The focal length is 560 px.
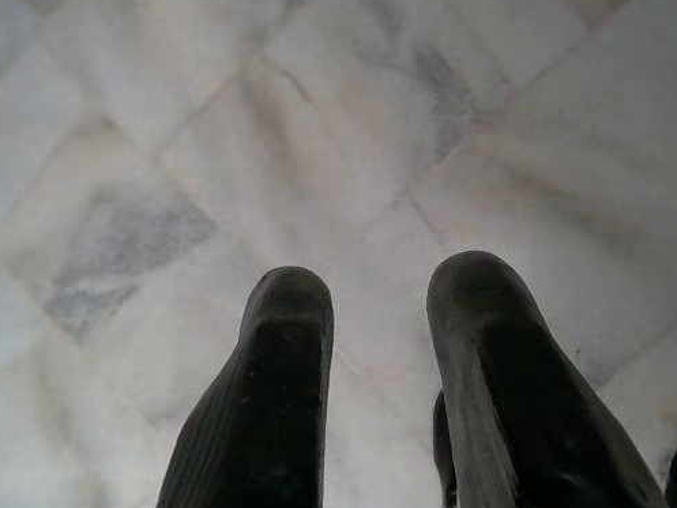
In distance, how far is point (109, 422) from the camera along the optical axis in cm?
74.0

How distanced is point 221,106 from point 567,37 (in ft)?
1.50

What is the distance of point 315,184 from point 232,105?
0.16 m

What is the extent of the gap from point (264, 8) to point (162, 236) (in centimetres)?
34.0

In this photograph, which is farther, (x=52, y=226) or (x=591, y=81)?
(x=52, y=226)

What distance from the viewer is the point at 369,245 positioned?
70.2 centimetres

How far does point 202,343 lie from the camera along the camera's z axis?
728 mm

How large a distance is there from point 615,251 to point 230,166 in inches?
19.54

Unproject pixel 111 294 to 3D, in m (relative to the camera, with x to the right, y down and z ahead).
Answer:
(-0.310, 0.056, 0.757)

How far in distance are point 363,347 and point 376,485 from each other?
0.17 meters

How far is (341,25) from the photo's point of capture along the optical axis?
740 millimetres

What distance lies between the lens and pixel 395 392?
2.226 ft

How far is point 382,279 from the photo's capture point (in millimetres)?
696

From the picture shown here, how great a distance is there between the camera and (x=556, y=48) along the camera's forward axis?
693 millimetres

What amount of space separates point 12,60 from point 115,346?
473mm

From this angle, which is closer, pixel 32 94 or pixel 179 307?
pixel 179 307

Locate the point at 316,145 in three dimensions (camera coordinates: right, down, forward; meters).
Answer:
(-0.028, -0.142, 0.727)

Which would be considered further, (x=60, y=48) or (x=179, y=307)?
(x=60, y=48)

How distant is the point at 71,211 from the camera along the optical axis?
2.566 ft

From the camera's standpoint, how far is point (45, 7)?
0.85 meters

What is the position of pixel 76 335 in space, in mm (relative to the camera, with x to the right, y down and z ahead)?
(-359, 113, 760)
